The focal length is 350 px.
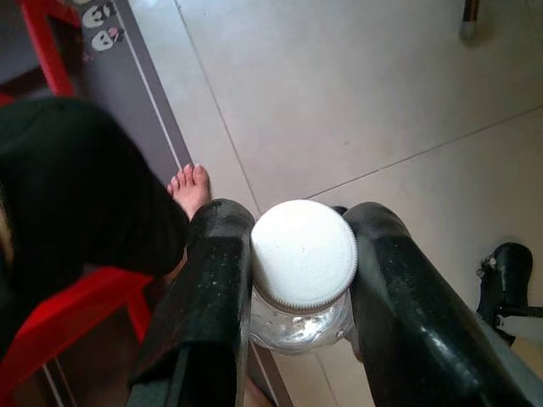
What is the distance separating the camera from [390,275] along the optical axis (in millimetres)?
65

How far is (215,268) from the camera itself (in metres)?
0.065

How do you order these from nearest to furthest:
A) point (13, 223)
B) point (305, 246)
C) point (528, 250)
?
point (305, 246), point (13, 223), point (528, 250)

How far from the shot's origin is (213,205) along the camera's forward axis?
95mm

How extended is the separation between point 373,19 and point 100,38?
21.19 inches

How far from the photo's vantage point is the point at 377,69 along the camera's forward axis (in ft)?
2.110

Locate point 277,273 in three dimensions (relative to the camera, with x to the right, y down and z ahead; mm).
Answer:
(1, 17, 79)

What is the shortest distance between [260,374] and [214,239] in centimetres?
69.5

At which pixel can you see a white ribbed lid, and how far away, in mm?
(303,255), 81 mm

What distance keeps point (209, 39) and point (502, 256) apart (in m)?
0.684

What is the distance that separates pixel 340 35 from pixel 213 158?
1.103ft

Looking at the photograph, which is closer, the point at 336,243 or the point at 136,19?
the point at 336,243

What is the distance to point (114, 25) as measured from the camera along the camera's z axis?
0.691 m

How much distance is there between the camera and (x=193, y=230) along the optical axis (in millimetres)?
84

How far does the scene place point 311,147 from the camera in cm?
66.0

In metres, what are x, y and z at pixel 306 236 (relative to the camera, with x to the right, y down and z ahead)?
(0.008, 0.009, 0.083)

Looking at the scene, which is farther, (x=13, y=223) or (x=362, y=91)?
(x=362, y=91)

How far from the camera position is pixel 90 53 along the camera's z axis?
27.42 inches
